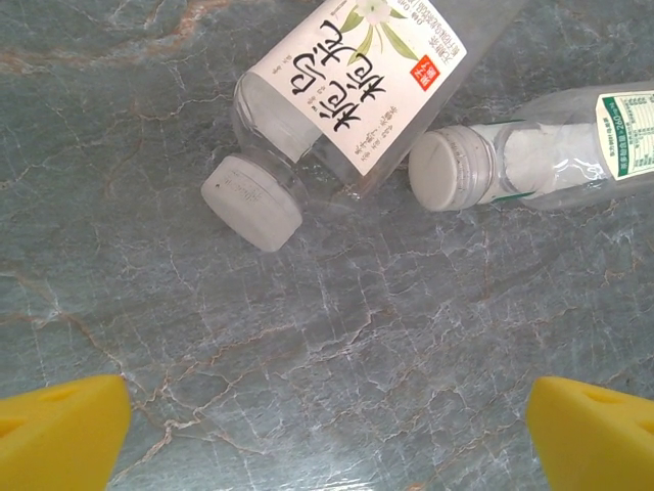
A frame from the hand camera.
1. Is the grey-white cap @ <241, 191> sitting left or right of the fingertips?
left
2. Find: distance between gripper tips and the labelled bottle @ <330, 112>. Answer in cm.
~10.4 cm
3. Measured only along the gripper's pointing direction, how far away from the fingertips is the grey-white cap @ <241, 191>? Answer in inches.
~2.8 in
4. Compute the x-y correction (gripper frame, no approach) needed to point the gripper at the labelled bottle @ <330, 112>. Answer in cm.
0.1 cm to the right, 5.1 cm up
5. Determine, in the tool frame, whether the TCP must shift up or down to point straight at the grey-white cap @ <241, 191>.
up
